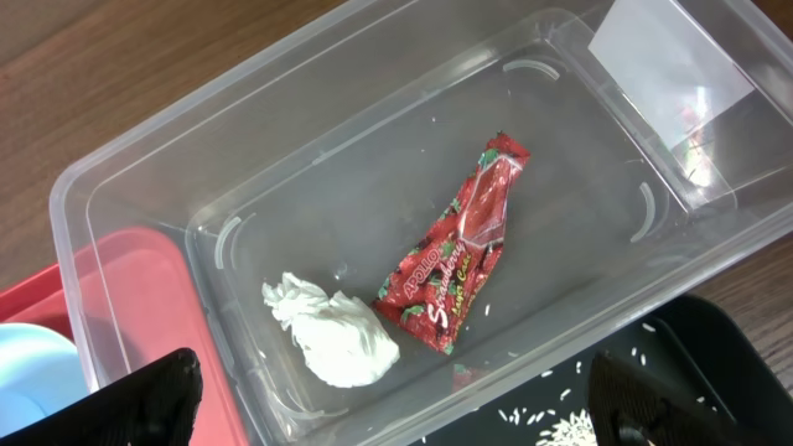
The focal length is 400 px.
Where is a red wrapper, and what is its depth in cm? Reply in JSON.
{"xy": [465, 248], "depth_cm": 24.4}
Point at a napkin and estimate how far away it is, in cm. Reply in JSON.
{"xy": [335, 335], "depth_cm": 21.4}
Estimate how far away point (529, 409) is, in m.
0.23
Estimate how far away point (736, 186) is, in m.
0.22
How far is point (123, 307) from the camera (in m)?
0.19
